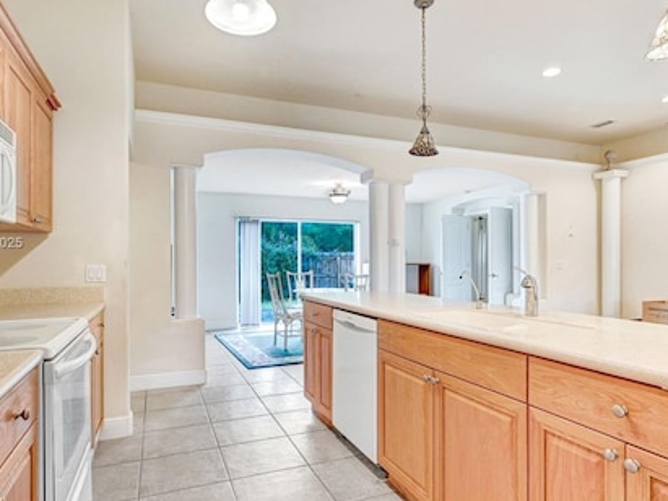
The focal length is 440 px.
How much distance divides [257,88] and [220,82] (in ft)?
1.19

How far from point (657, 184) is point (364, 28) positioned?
15.7ft

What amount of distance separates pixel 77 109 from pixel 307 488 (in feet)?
8.50

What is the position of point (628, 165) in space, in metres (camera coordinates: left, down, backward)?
(-4.04, -1.18, -5.99)

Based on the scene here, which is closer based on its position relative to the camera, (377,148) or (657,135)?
(377,148)

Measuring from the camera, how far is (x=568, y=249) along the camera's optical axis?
240 inches

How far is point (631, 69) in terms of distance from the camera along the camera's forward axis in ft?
12.8

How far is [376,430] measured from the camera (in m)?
2.30

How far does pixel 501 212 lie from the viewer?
7630mm

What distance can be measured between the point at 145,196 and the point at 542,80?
12.6 ft

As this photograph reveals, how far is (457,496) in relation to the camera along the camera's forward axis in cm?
169

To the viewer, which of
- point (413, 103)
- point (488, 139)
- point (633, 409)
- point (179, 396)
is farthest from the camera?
point (488, 139)

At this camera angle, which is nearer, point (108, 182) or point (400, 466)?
point (400, 466)

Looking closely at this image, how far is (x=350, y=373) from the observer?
2.55 metres

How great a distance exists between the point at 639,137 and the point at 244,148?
17.8 ft

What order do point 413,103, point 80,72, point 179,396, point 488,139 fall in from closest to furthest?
1. point 80,72
2. point 179,396
3. point 413,103
4. point 488,139

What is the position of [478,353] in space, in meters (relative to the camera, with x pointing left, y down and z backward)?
(-0.52, 0.37, -1.57)

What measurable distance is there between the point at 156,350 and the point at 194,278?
0.71 m

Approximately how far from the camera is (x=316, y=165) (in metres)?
5.88

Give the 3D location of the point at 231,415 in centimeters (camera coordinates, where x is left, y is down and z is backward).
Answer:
(76, 122, -327)

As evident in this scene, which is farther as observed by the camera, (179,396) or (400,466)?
(179,396)

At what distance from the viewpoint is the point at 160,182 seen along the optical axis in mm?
3944

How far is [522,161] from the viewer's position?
577 cm
